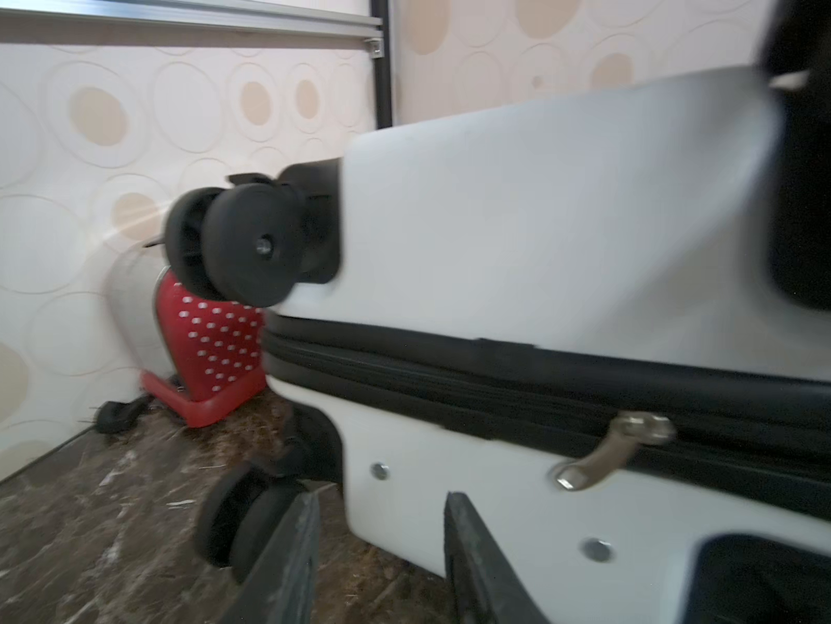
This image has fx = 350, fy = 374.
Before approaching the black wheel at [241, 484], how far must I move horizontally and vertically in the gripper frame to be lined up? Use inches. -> 3.2 inches left and 3.5 inches down.
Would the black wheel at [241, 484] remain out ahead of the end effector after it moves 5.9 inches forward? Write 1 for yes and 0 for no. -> 0
